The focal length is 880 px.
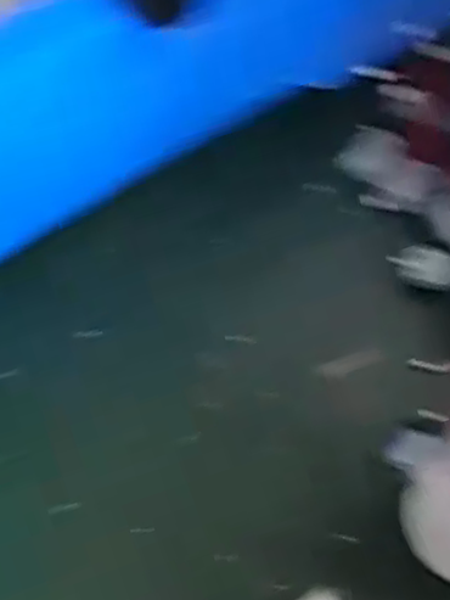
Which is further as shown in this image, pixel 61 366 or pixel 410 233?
pixel 61 366

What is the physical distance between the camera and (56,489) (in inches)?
18.29

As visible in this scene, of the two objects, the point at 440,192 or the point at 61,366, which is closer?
the point at 440,192

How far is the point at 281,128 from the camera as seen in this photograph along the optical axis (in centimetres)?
44.0

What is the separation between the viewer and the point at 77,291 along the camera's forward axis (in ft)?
1.532

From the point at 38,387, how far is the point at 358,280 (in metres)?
0.178

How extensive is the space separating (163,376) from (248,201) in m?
0.101

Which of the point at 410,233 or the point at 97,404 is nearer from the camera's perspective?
the point at 410,233

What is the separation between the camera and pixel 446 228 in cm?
41.0

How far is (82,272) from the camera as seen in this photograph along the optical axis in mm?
465

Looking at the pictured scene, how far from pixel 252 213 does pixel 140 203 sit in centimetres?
5.9

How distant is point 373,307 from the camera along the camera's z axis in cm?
42.5

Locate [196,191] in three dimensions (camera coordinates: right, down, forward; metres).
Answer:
(-0.014, -0.054, 0.455)

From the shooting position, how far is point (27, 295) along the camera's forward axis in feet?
1.525

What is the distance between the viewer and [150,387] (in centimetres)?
46.7

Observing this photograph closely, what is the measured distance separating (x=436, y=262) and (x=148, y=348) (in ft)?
0.513

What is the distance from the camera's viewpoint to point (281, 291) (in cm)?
44.3

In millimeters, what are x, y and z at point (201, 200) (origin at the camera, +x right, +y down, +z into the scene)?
(-12, -50, 455)

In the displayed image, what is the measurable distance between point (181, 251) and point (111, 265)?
0.038 meters

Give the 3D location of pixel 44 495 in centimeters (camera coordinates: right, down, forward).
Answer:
(-9.7, 10.5, 46.3)

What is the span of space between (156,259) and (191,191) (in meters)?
0.039
